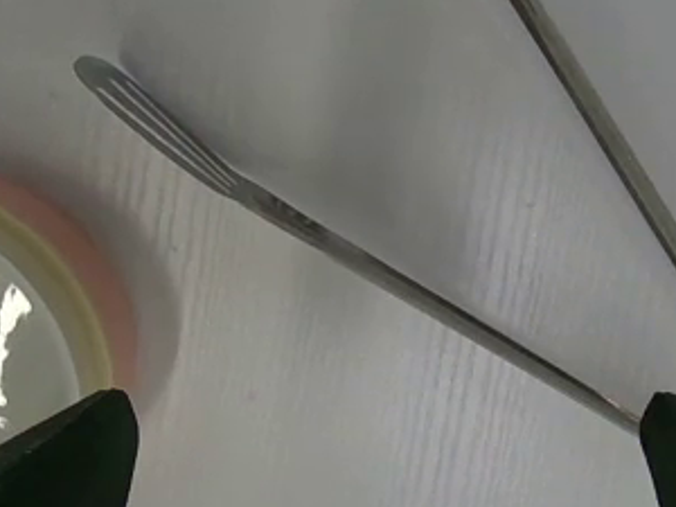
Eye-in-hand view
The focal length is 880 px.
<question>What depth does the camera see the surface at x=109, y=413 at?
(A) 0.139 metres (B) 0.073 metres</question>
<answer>(A) 0.139 metres</answer>
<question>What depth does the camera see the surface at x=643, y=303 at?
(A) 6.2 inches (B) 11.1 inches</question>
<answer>(B) 11.1 inches</answer>
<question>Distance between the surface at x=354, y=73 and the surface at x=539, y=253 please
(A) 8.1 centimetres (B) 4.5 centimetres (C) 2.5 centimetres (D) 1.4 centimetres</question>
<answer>(A) 8.1 centimetres</answer>
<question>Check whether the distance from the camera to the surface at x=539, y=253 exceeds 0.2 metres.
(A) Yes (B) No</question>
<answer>(A) Yes</answer>
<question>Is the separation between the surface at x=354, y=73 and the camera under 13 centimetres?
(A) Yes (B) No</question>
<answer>(B) No</answer>
